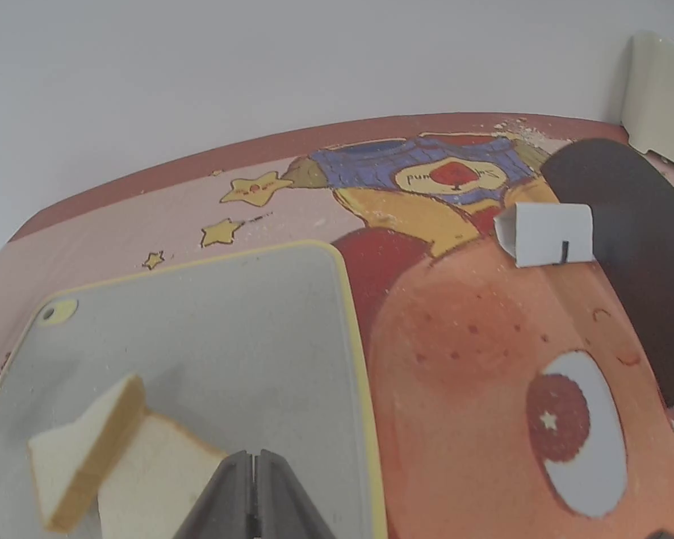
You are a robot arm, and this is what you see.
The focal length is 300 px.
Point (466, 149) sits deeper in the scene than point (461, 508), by 20.5 cm.
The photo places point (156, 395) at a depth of 11.7 cm.
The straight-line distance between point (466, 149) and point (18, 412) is 43.2 cm.
